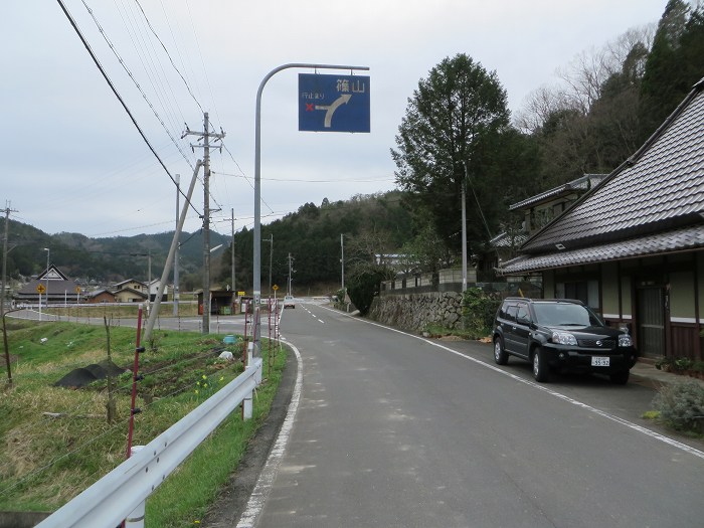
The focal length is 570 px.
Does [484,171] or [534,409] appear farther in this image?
[484,171]

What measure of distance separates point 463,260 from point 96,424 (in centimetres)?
1837

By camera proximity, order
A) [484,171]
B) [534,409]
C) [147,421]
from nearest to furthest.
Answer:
[534,409] → [147,421] → [484,171]

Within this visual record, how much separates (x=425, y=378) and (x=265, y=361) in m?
5.50

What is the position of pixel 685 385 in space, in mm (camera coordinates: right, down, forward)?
(4587, 1674, 7777)

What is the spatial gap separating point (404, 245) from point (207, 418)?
3794 centimetres

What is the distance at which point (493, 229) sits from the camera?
29953 millimetres

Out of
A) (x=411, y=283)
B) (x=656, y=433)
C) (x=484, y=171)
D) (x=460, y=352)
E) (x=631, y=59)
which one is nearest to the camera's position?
(x=656, y=433)

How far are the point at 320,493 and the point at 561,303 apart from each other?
9.05m

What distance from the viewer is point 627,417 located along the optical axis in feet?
27.2

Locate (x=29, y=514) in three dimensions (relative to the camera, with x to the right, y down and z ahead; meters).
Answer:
(-3.50, 2.72, 6.14)

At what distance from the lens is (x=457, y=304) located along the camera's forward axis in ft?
90.3

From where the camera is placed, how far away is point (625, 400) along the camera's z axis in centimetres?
966

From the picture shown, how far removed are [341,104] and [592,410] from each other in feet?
26.0

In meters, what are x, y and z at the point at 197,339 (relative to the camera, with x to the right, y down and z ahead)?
(-7.32, 3.58, 26.80)

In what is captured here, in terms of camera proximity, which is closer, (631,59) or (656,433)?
(656,433)

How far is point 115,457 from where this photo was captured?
32.7 ft

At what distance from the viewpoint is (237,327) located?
38.9m

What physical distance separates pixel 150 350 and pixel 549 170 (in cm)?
3021

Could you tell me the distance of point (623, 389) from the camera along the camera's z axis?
35.4ft

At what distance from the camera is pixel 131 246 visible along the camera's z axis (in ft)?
222

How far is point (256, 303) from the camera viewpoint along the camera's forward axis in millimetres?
12906

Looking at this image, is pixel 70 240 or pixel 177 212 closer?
pixel 177 212
